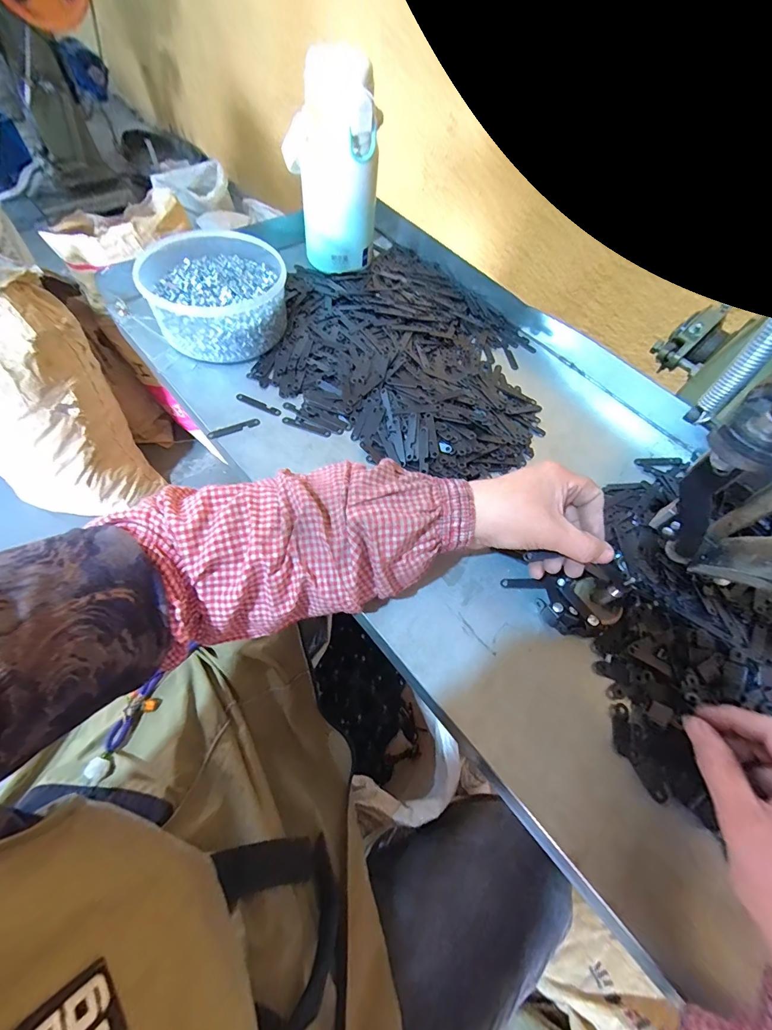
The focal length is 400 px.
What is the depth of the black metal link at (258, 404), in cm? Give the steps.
Opposite edges: (236, 395), (281, 414)
True span ≈ 5.2 cm
Apparent span = √((281 - 236)² + (414 - 395)²) = 49 px
Depth = focal length × true span / apparent span = 400 × 5.2 / 49 = 42.4 cm
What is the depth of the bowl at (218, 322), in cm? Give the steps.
Opposite edges: (132, 279), (286, 279)
True span ≈ 17.7 cm
Apparent span = 286 - 132 = 154 px
Depth = focal length × true span / apparent span = 400 × 17.7 / 154 = 46.0 cm
